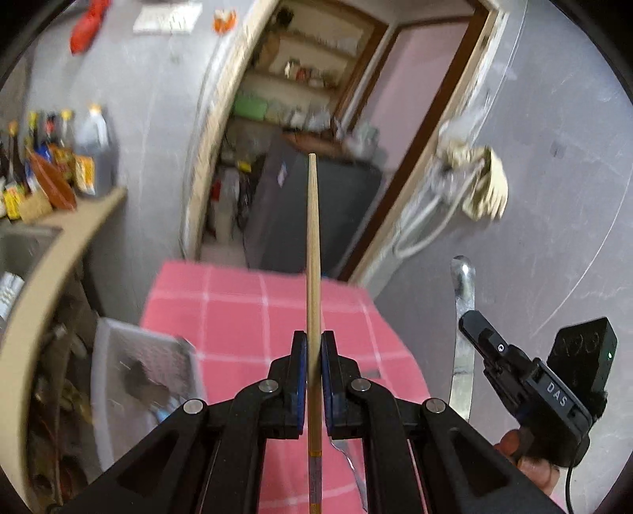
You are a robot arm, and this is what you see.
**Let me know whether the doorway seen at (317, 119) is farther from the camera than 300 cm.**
no

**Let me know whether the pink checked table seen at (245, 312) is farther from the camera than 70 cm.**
no

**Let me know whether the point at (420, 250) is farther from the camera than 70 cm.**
yes

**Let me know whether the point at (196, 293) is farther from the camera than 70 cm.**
no

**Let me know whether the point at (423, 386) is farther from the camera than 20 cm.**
yes

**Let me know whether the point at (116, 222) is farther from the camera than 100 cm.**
no

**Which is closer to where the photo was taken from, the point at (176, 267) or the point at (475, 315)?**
the point at (475, 315)

